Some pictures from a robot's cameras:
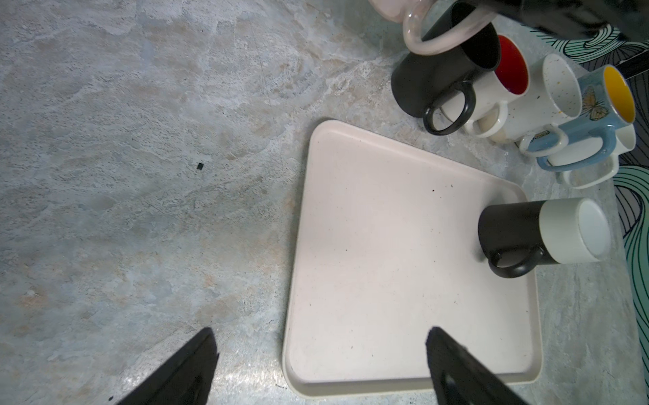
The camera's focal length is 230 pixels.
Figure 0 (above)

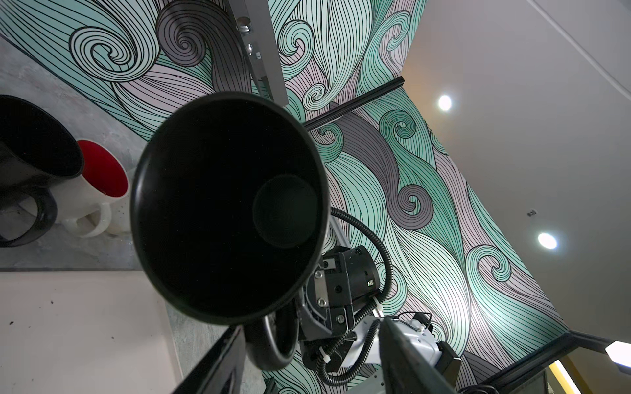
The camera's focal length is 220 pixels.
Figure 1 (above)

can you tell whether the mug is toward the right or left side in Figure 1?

left

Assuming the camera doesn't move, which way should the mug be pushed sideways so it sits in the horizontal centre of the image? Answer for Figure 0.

left

